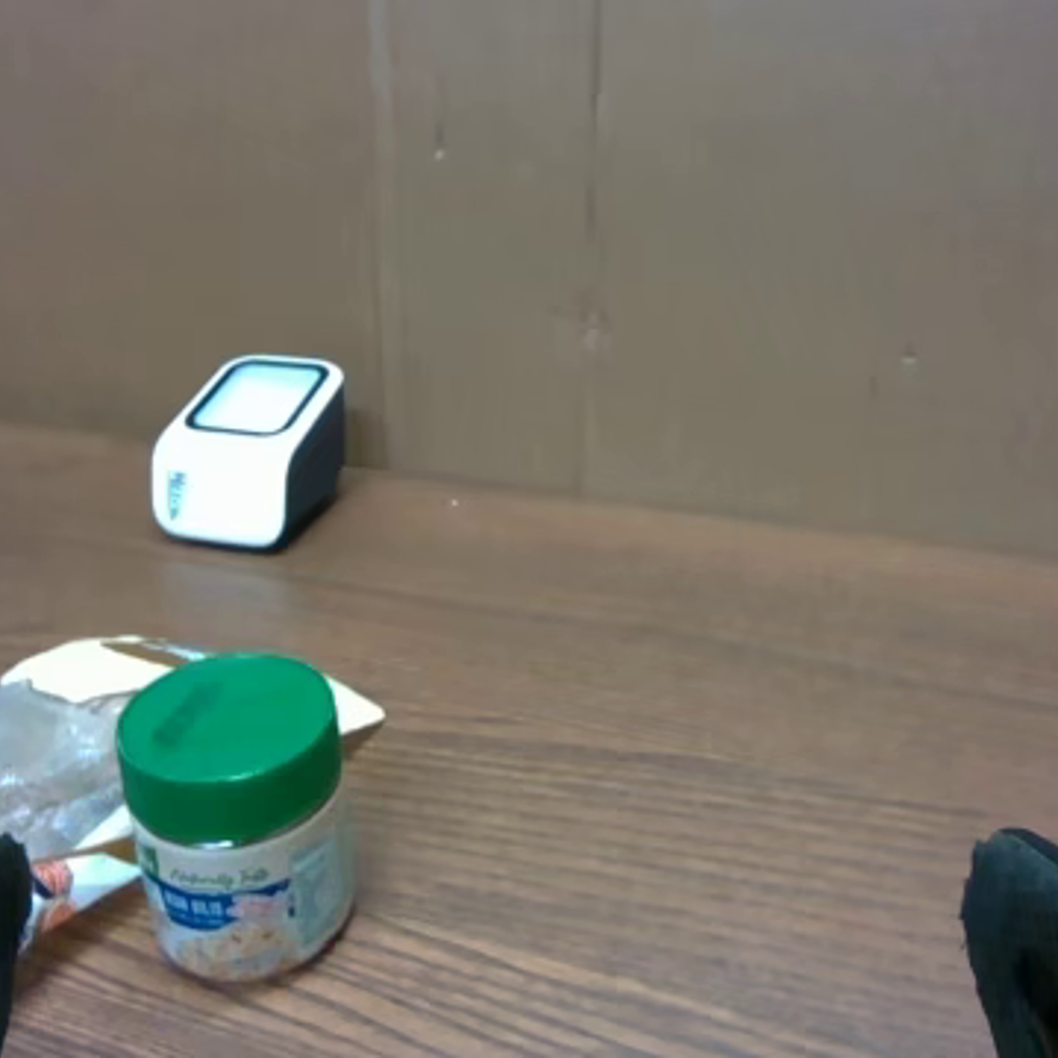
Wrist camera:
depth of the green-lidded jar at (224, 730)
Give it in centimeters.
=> approx. 28.5 cm
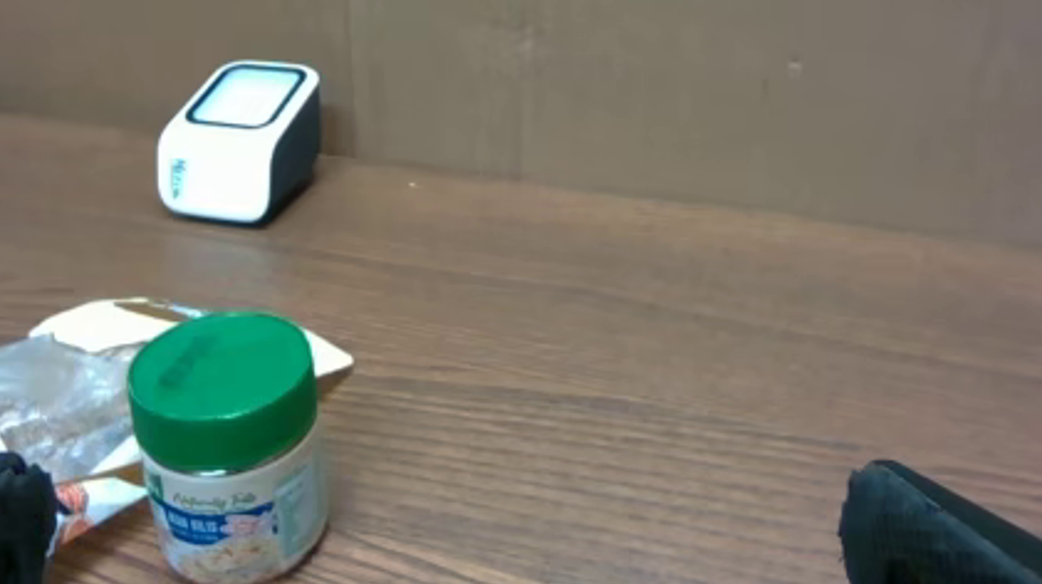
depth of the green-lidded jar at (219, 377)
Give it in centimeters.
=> approx. 28.4 cm
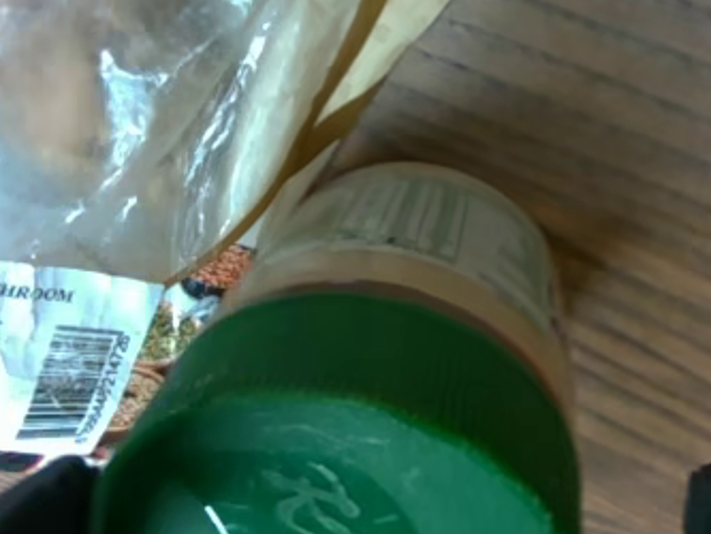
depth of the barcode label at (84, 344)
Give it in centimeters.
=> approx. 12.9 cm
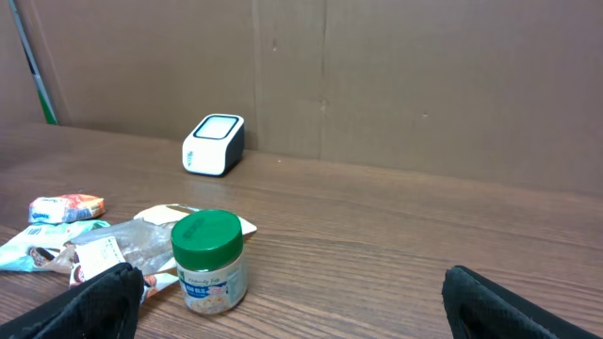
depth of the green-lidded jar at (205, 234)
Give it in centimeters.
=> approx. 28.5 cm
